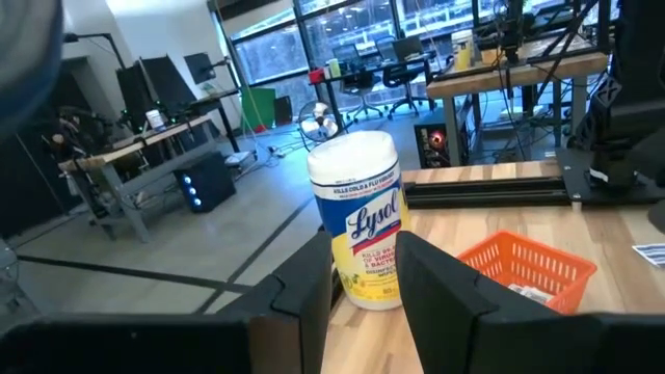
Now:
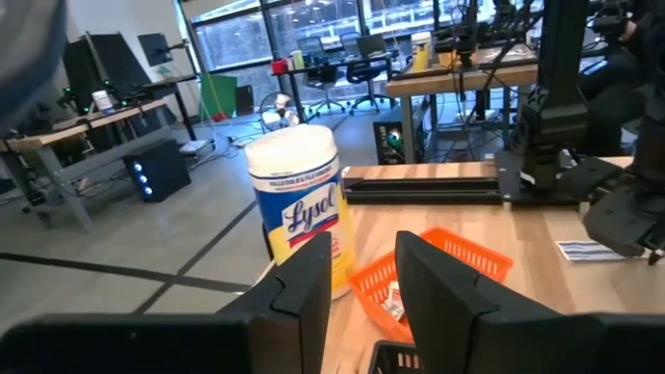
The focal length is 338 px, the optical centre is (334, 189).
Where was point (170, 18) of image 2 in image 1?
[212, 37]
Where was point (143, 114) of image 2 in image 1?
[191, 130]
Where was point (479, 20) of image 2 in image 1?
[524, 12]
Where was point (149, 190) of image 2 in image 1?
[198, 201]
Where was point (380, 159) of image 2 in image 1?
[422, 162]
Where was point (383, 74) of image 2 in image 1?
[421, 76]
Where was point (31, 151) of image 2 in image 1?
[96, 169]
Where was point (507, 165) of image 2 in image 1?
[572, 163]
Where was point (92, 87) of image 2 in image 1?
[146, 107]
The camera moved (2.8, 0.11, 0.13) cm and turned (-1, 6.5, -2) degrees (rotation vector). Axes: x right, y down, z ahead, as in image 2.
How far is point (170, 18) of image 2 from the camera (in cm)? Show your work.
Match in image 1: (212, 37)
Lens distortion: small
Without the rotation = (212, 37) rotated by (1, -6.5, 2) degrees = (171, 17)
Parallax in x = 171 - 170 = 1 px, too small to triangulate
Depth by eye: about 498.3 cm
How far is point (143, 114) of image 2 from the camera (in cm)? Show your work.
Match in image 1: (191, 130)
Lens distortion: small
Without the rotation = (191, 130) rotated by (1, -6.5, 2) degrees = (145, 114)
Parallax in x = 145 - 143 = 2 px, too small to triangulate
Depth by eye: about 356.4 cm
